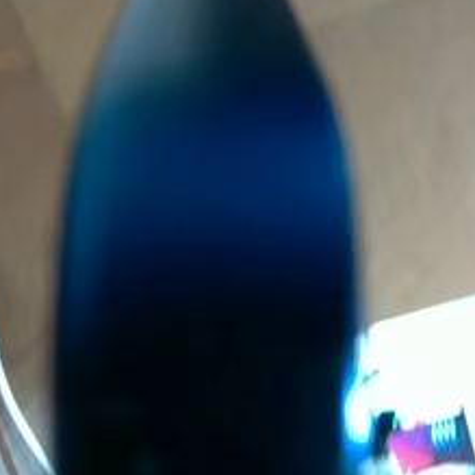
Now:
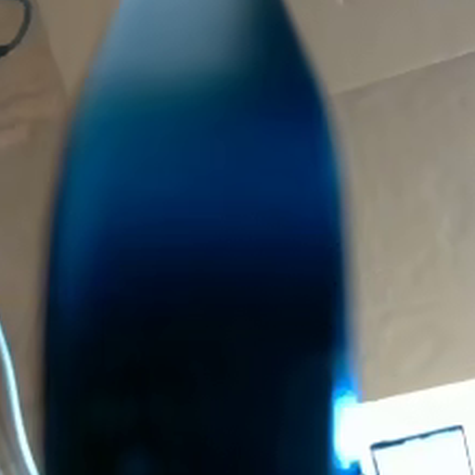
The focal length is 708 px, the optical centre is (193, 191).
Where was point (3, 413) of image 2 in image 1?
out of view
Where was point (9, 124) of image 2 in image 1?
out of view
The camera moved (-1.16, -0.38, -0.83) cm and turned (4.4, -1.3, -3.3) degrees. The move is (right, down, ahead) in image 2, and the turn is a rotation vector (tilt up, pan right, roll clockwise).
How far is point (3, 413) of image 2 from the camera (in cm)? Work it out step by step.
In image 1: out of view, so can't triangulate
Depth ≈ 55.0 cm
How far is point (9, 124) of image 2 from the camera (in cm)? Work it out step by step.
In image 1: out of view, so can't triangulate
Depth ≈ 71.1 cm
